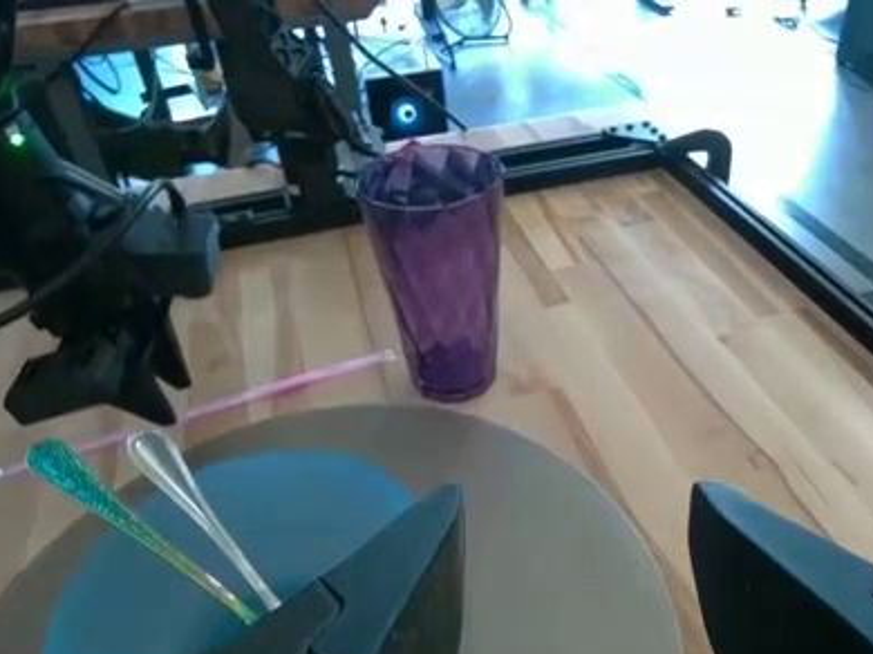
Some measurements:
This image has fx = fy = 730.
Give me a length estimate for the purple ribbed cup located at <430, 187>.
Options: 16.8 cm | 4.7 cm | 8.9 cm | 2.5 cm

16.8 cm

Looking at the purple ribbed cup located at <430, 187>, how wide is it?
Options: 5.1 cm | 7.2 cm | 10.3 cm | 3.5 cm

7.2 cm

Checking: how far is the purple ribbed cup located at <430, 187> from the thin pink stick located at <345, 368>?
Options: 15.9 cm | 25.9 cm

15.9 cm

